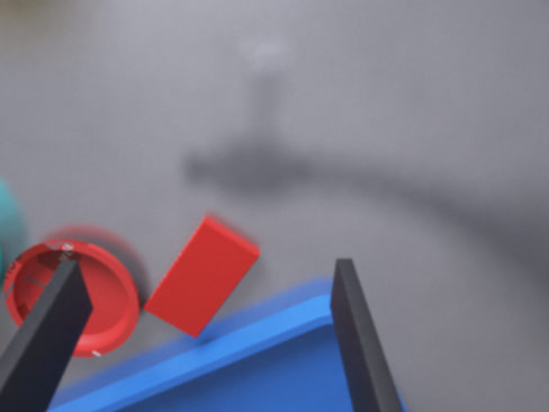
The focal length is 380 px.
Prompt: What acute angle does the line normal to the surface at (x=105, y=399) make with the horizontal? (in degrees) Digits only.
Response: 0

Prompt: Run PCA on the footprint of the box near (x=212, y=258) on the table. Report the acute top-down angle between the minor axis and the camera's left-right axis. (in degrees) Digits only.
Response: 39

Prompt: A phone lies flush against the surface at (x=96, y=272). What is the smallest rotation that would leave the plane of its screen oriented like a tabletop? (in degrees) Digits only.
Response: 0

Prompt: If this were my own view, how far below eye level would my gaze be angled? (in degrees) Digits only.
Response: 72

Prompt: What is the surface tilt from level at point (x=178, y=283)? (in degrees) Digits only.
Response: 0

